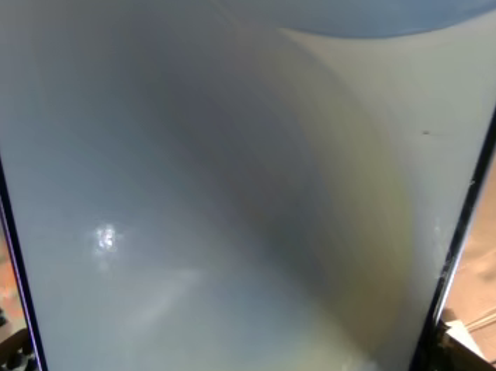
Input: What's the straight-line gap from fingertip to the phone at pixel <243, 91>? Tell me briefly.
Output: Distance from the claw tips to the phone at pixel <243, 91> is estimated at 5.7 centimetres.
